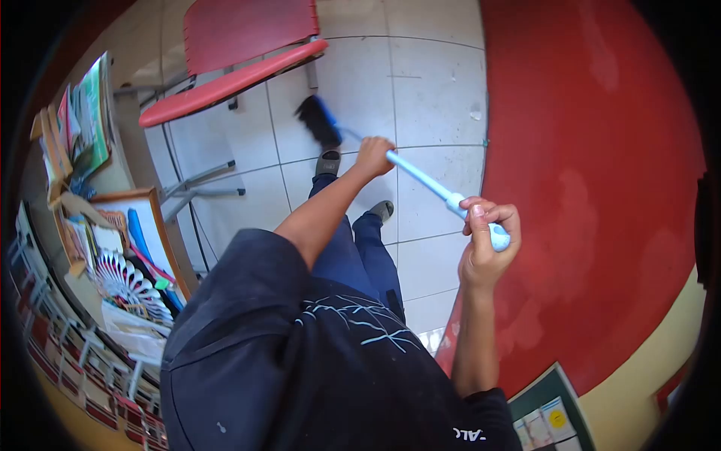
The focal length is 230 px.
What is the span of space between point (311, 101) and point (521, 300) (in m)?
1.456

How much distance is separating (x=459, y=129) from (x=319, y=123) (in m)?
0.762

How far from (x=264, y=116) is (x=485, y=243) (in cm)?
108.1

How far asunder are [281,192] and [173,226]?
0.594 meters

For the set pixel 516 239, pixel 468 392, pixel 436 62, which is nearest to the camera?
pixel 516 239

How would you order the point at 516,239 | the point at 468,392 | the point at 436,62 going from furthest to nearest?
the point at 436,62
the point at 468,392
the point at 516,239

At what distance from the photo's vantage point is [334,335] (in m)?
0.226

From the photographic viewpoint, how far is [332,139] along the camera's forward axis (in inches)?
40.59

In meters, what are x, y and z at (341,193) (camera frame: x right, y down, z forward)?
(-0.036, -0.070, 0.424)

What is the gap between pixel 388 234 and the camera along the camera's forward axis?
139.9 cm

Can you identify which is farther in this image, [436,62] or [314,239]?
[436,62]

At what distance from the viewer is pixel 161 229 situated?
429 millimetres

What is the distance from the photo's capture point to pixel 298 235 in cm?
33.7

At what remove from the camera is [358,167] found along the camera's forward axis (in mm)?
470

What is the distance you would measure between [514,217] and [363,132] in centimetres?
96.1

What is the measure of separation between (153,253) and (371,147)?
2.202 feet

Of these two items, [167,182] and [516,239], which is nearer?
[516,239]

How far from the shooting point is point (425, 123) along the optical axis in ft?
3.550

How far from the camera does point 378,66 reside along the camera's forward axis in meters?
0.898

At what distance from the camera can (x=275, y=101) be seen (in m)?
0.903

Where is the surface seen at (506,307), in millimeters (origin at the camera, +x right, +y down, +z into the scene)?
(834, 434, 1072)

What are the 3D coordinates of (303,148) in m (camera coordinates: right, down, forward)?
(-0.279, -0.401, 1.046)
